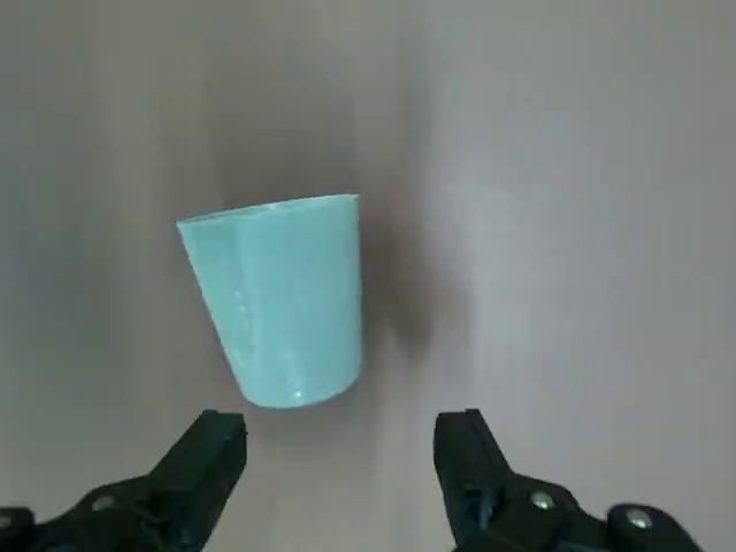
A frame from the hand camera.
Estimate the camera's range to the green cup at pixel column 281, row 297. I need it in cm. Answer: 16.9
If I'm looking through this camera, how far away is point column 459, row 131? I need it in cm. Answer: 21.8
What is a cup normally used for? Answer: It is normally used for holding drinks.
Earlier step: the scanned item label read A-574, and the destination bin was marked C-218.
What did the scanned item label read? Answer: A-574
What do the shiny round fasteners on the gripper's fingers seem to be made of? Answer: Metal
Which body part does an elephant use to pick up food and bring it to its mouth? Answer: An elephant uses its trunk.
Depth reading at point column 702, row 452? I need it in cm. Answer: 23.3
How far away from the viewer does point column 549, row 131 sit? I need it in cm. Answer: 21.6
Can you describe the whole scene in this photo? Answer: A pale turquoise cup lies on its side on a plain greyish surface, casting soft shadows. Two black gripper fingers reach in from the bottom of the view, one on the left and one on the right.
